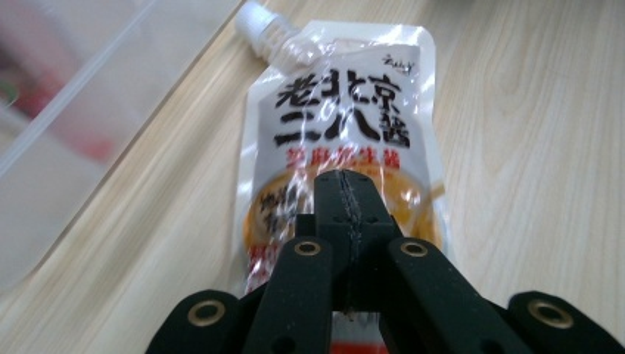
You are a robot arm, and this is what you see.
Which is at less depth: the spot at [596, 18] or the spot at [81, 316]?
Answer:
spot at [81, 316]
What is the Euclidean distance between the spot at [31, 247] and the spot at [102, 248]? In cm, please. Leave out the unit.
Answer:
2.2
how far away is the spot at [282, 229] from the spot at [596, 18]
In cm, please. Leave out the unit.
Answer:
23.5
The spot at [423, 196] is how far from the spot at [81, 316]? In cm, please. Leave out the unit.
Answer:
13.8
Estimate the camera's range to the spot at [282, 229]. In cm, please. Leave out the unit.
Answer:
11.8
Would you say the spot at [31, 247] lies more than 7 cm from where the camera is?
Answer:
yes
